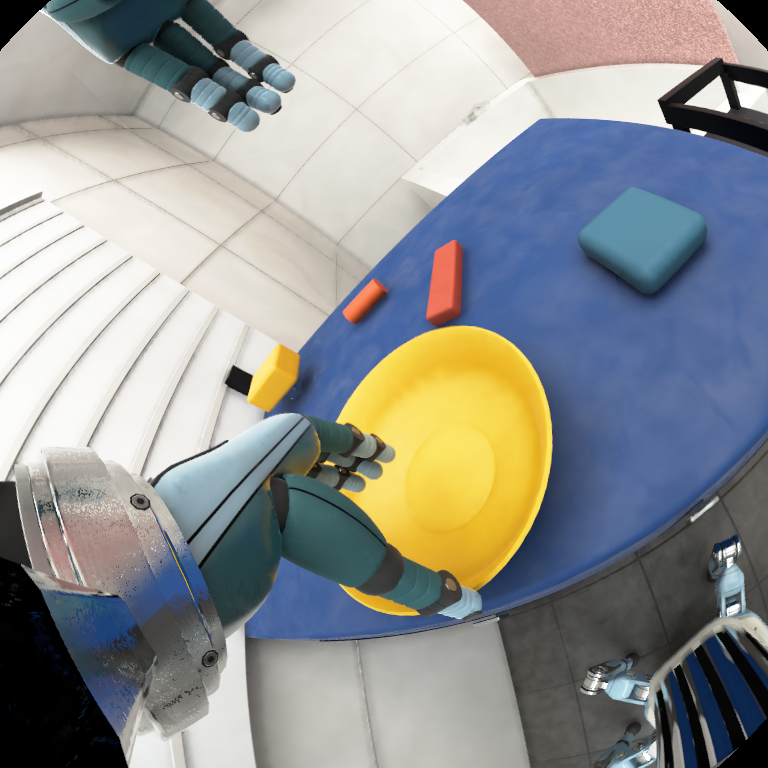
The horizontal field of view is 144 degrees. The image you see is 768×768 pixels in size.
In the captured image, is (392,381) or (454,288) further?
(454,288)

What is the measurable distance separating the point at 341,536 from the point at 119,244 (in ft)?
3.382

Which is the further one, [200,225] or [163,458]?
[200,225]

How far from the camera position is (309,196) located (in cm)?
190.3

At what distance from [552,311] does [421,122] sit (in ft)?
7.481

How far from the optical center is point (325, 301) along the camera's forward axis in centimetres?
137.3

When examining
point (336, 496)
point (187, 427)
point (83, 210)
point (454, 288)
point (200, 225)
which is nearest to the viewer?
point (336, 496)

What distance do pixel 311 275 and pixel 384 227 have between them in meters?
1.027

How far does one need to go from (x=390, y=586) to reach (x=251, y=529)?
0.156 feet

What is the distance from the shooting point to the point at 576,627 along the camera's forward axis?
1.873ft

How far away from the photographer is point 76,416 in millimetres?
304

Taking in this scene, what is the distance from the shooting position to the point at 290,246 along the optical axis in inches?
59.38

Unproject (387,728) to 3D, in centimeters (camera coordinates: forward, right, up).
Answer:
(32.4, 0.7, -67.7)

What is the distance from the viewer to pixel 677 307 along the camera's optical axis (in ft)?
0.418

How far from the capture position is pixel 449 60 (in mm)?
1252

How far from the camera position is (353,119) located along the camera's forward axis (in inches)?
61.03

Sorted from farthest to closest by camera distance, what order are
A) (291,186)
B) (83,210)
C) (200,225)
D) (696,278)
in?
(291,186) → (200,225) → (83,210) → (696,278)

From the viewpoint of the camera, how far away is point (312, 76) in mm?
1275

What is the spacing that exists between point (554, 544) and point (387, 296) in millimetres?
384

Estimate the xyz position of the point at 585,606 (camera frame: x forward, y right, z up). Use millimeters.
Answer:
(592, 592, -653)

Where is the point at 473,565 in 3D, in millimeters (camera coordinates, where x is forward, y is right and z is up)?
(148, 51, -103)

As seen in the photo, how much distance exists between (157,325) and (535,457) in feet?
2.316

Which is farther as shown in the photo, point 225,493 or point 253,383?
point 253,383
